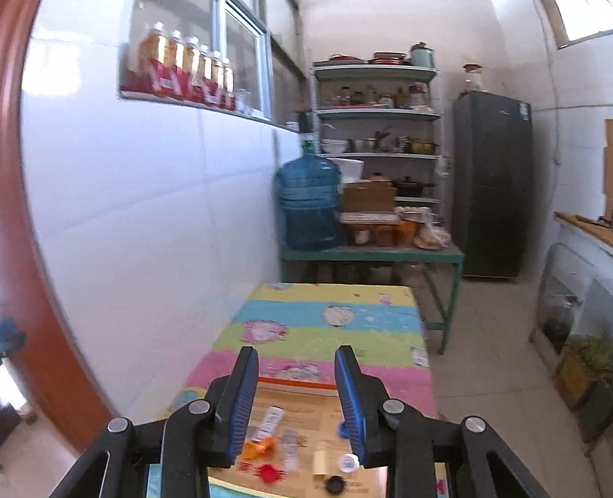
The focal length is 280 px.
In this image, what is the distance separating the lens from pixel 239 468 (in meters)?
0.314

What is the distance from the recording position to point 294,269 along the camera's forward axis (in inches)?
52.97

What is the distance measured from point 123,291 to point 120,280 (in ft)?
0.060

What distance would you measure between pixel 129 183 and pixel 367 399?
1.529 ft

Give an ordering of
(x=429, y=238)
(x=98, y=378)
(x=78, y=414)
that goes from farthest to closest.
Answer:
(x=429, y=238)
(x=98, y=378)
(x=78, y=414)

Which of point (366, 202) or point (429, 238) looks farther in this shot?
point (366, 202)

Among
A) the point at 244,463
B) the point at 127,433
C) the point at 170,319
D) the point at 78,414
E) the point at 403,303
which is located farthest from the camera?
the point at 403,303

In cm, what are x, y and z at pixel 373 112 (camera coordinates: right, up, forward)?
(51.2, 105.9, 190.6)

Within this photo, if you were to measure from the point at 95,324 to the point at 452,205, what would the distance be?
2.377 meters

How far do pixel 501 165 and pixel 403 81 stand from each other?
1.086 m

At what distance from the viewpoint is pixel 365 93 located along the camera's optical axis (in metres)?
2.081

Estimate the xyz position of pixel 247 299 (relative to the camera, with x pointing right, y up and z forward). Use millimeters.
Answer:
(-188, -160, 859)

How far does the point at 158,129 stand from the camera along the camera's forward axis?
0.446m

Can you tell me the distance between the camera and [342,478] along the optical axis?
11.34 inches

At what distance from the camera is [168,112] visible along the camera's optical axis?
467 mm

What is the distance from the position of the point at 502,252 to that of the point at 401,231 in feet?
4.326

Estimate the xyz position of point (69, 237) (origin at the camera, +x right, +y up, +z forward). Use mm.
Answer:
(-315, 27, 271)

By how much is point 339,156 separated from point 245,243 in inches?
58.00

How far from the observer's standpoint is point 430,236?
3.645ft

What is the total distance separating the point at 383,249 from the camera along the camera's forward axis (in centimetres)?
116.8

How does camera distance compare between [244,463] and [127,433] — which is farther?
[244,463]

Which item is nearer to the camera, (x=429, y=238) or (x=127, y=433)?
(x=127, y=433)

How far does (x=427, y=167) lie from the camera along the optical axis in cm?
213.5
